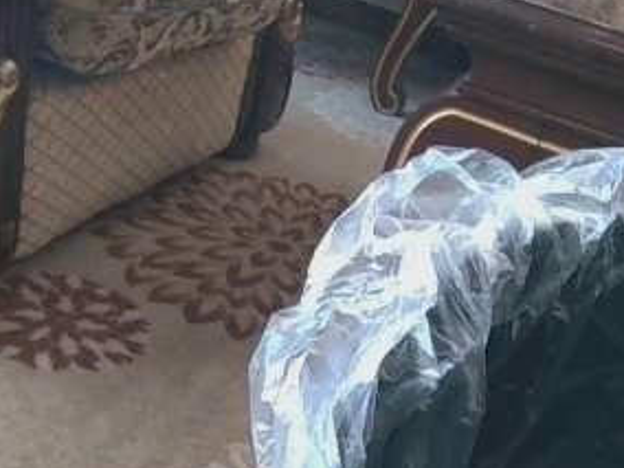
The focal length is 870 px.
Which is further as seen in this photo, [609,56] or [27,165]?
[27,165]

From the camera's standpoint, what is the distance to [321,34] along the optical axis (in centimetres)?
275.7

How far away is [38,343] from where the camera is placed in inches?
38.88

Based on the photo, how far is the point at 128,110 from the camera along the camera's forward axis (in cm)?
117.3

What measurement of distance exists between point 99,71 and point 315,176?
0.723m

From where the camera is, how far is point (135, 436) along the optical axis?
888mm

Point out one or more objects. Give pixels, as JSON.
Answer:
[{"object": "clear plastic liner", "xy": [438, 266]}]

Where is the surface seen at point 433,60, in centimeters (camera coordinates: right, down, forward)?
(29.9, -42.4, 222.2)

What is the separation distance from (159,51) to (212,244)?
13.42 inches

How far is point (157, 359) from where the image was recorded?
3.353 feet

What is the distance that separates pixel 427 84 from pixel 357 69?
0.930ft

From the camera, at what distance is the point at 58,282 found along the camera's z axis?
3.676 feet

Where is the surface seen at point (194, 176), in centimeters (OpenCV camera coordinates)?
(-20.7, -9.8, 153.0)

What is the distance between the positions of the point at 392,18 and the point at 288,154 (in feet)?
3.865

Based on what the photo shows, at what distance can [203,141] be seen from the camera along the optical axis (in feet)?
4.758

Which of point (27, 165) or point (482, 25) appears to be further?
point (27, 165)

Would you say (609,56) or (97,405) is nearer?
(609,56)

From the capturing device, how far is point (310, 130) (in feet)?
6.246
